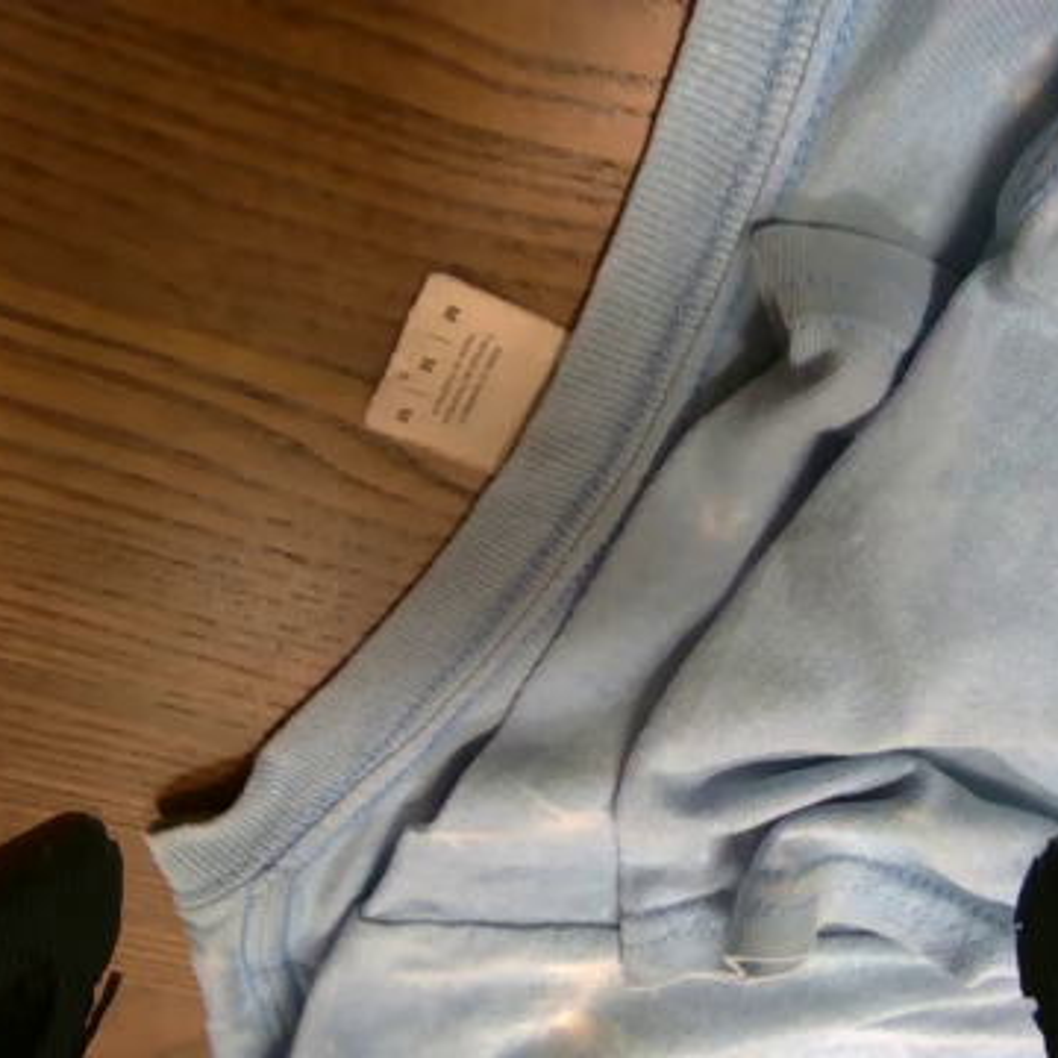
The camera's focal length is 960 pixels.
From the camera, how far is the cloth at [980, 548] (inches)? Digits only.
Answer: 5.7
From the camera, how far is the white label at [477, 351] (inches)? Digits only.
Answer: 5.7
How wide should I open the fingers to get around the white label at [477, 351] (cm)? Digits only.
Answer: 2.2
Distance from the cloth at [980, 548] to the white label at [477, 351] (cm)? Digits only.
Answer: 8.2
